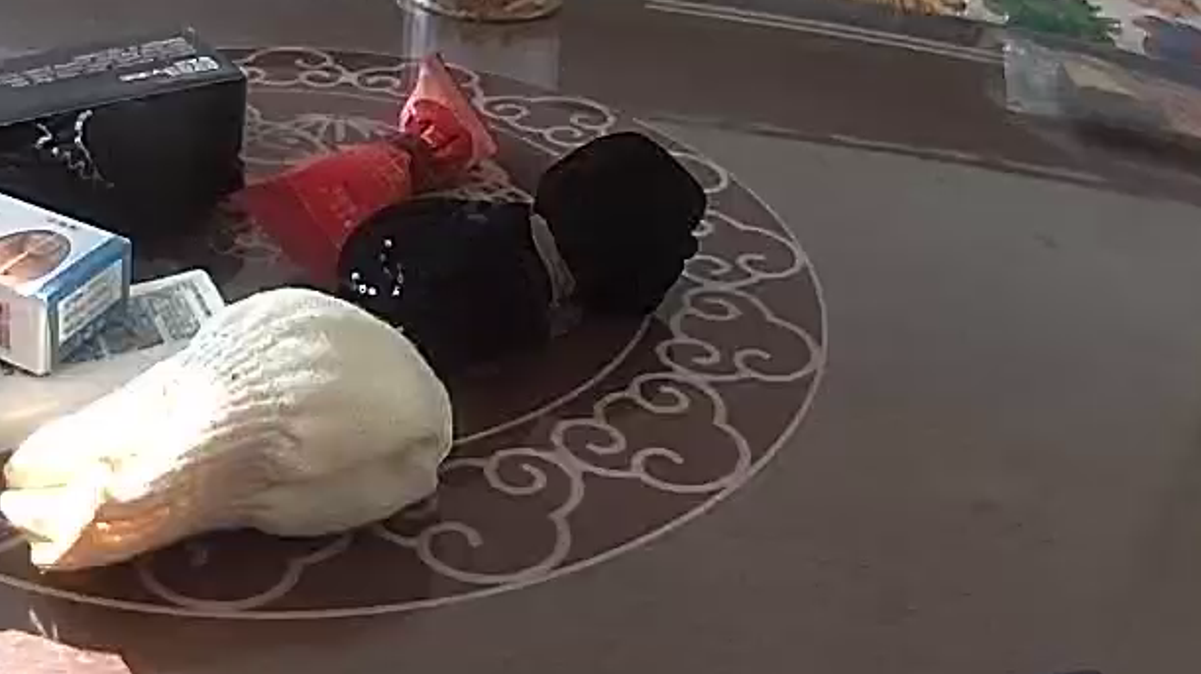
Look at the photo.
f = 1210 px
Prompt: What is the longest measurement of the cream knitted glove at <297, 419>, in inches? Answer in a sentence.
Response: In real life, the cream knitted glove at <297, 419> is about 3.9 in long.

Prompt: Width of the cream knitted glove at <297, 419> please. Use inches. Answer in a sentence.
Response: The real width of the cream knitted glove at <297, 419> is roughly 1.8 in.

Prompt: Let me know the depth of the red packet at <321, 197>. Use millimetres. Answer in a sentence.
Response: The range from the camera to the red packet at <321, 197> is 368 mm.

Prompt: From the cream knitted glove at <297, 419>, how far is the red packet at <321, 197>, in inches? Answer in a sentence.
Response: The distance from the cream knitted glove at <297, 419> to the red packet at <321, 197> is 5.0 in.

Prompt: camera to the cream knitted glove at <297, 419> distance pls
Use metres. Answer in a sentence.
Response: The cream knitted glove at <297, 419> lies at roughly 0.256 m from the camera.

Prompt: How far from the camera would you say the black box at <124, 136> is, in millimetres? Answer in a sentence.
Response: Seen from the camera, the black box at <124, 136> lies at a depth of 367 mm.

